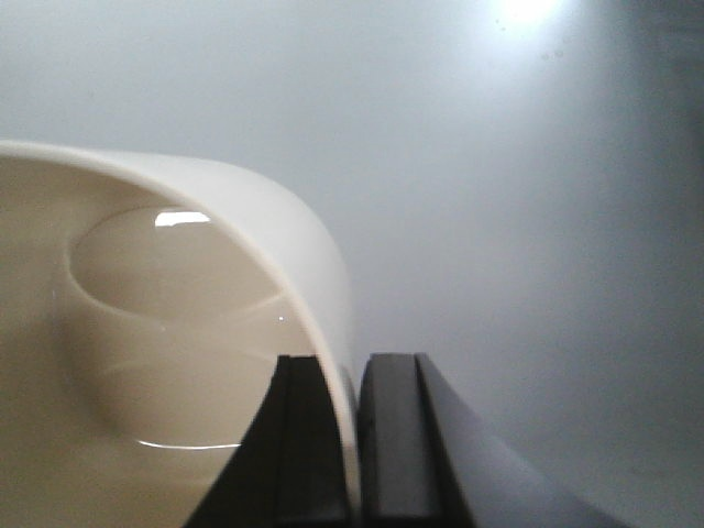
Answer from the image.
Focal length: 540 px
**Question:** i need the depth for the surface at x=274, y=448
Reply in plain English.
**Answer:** I'd say 3.2 in.

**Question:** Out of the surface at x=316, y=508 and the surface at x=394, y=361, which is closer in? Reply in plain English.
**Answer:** The surface at x=316, y=508 is nearer.

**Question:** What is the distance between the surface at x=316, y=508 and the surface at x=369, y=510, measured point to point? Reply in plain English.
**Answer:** approx 0.3 in

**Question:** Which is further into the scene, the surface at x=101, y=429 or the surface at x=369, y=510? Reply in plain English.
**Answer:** The more distant is the surface at x=101, y=429.

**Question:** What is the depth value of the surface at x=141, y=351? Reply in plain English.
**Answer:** 6.6 in or so.

